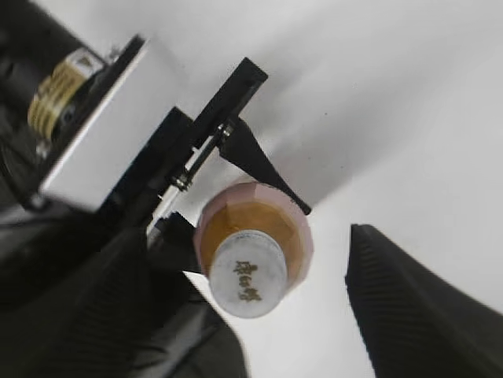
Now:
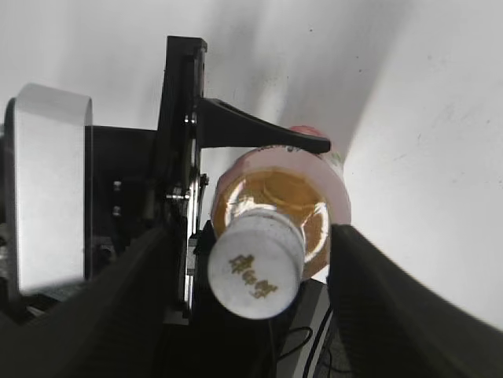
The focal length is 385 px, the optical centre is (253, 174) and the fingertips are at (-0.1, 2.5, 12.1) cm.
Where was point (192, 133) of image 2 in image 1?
[217, 140]
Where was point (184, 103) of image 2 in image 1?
[224, 113]
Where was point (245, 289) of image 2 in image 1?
[237, 288]
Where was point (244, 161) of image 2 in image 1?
[256, 190]
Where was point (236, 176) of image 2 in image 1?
[246, 198]
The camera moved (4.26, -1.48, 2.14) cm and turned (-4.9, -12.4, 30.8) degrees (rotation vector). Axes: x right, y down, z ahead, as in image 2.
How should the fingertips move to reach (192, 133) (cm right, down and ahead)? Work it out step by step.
Match in image 1: (217, 140)
Lens distortion: small
With the camera's turn undone = (217, 140) rotated by (4.9, 12.4, -30.8) degrees = (276, 110)
Parallax in x = 276 − 192 = 84 px
Pixels from centre = 276 − 253 = 23 px
Depth = (focal length × move right − pixels from centre × move ahead) ÷ parallax = (385 × 4.26 − 23 × 2.14) ÷ 84 = (1640.1 − 49.22) ÷ 84 = 1590.88 ÷ 84 = 18.9 cm
Right of the camera = (x − centre x) × depth ÷ focal length = (192 − 253) × 18.9 ÷ 385 = -3.0 cm
Down from the camera = (y − centre y) × depth ÷ focal length = (133 − 174) × 18.9 ÷ 385 = -2.0 cm
Offset = (right, down, depth) − fingertips = (-3.0, -2.0, 18.9) − (-0.1, 2.5, 12.1) = (-2.9, -4.5, 6.8) cm
Between the fingers? no
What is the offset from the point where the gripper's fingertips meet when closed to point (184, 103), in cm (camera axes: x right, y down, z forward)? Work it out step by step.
Match in image 1: (224, 113)
Lens distortion: small
With the camera's turn undone = (224, 113) rotated by (4.9, 12.4, -30.8) degrees = (267, 82)
Parallax in x = 267 − 184 = 83 px
Pixels from centre = 267 − 253 = 14 px
Depth = (focal length × move right − pixels from centre × move ahead) ÷ parallax = (385 × 4.26 − 14 × 2.14) ÷ 83 = (1640.1 − 29.96) ÷ 83 = 1610.14 ÷ 83 = 19.4 cm
Right of the camera = (x − centre x) × depth ÷ focal length = (184 − 253) × 19.4 ÷ 385 = -3.5 cm
Down from the camera = (y − centre y) × depth ÷ focal length = (103 − 174) × 19.4 ÷ 385 = -3.6 cm
Offset = (right, down, depth) − fingertips = (-3.5, -3.6, 19.4) − (-0.1, 2.5, 12.1) = (-3.4, -6.1, 7.3) cm
Between the fingers? no
